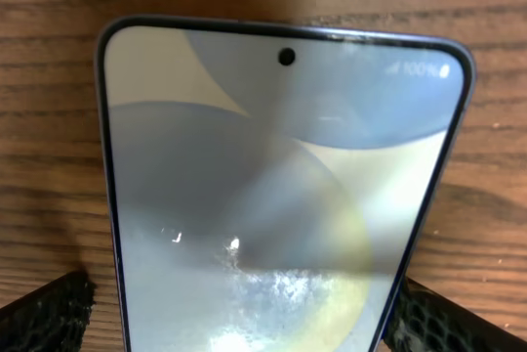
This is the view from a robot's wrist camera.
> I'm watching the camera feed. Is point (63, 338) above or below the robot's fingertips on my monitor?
In the frame, point (63, 338) is below the robot's fingertips.
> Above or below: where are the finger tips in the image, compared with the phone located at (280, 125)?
The finger tips appear below the phone located at (280, 125) in the image.
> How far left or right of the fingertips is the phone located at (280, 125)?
Just about 0.010 m to the right.
